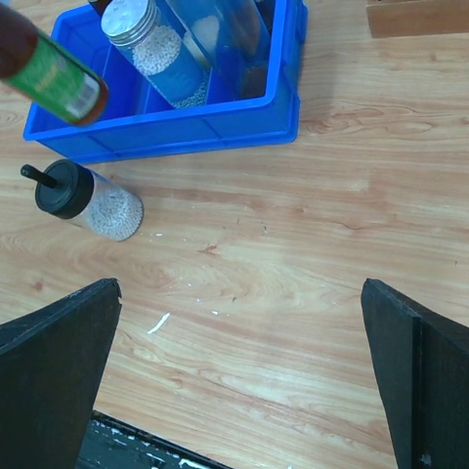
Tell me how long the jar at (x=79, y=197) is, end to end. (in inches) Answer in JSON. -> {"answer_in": 5.8}
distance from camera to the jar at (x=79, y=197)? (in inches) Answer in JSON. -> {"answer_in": 17.3}
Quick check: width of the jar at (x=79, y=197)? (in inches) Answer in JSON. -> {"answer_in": 2.3}
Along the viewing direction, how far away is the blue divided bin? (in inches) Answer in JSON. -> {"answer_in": 18.9}
